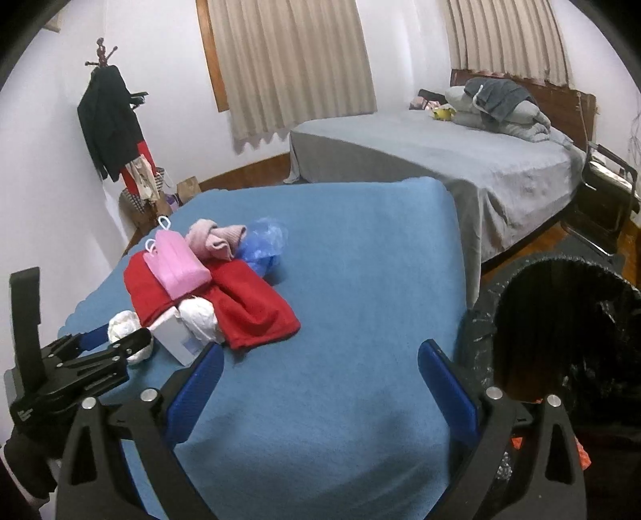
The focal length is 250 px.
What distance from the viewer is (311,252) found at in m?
0.295

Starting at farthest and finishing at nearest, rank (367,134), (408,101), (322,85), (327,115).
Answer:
(408,101) > (327,115) > (322,85) > (367,134)

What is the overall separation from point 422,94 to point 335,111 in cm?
130.3

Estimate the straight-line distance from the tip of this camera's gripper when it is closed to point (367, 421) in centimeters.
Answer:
7.0

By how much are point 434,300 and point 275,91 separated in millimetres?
2486

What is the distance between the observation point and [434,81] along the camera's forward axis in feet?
7.218

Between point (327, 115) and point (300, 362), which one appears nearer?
point (300, 362)

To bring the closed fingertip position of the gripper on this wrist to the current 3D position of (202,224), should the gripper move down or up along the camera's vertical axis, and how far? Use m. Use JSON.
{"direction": "up", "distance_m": 0.081}

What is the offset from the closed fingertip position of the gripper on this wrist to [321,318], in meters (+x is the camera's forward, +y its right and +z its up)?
(0.086, -0.001, -0.004)

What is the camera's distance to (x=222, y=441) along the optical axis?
0.451 ft

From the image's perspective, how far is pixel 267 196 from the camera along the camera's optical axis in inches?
18.09

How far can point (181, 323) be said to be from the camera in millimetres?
172

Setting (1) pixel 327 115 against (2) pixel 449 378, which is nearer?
(2) pixel 449 378

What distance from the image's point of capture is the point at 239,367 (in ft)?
0.614

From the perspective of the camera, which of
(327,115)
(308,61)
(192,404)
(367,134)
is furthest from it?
(327,115)

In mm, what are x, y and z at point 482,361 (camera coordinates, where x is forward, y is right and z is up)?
(131, 108, -60)

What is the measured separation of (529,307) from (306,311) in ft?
0.804

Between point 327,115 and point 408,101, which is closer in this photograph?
point 327,115

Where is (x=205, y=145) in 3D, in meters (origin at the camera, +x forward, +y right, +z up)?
(1.988, -1.134, 1.246)

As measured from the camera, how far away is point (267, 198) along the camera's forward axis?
453 mm

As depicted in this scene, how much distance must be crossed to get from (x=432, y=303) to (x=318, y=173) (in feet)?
5.194

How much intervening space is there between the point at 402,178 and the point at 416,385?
0.826 metres

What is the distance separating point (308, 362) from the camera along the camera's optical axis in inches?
7.25

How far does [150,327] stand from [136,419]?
0.135m

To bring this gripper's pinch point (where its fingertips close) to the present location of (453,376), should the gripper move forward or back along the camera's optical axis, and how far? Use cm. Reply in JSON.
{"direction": "back", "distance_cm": 5.4}

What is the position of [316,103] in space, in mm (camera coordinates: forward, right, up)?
(2099, -45, 1738)

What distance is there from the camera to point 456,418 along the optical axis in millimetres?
65
